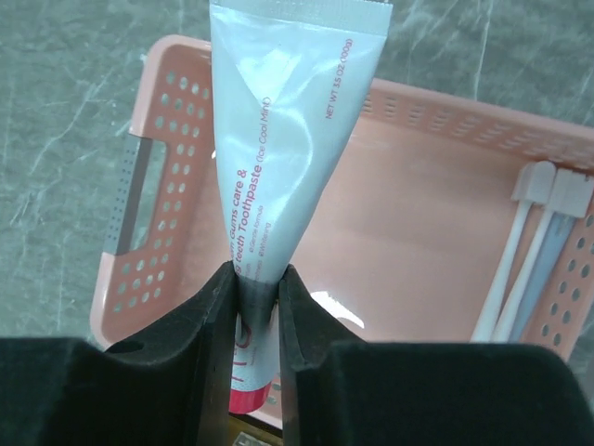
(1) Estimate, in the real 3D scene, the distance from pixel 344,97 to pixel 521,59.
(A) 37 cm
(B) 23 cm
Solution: B
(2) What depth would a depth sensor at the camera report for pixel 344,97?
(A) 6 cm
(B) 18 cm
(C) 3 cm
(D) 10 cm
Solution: D
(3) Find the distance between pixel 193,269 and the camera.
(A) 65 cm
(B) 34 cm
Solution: B
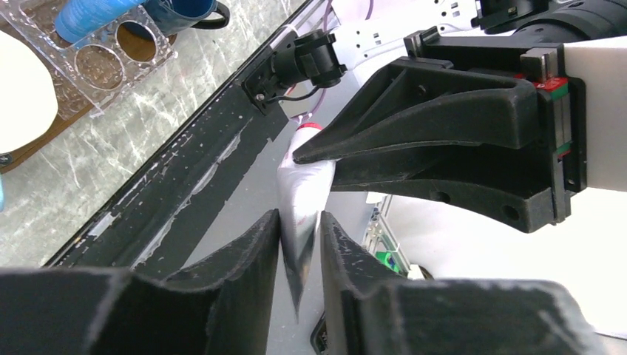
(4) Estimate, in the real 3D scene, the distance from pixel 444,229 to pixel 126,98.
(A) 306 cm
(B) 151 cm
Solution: B
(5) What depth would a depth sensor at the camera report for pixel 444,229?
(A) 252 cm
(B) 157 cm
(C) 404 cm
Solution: B
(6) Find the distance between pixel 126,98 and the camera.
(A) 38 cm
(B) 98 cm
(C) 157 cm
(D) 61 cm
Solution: A
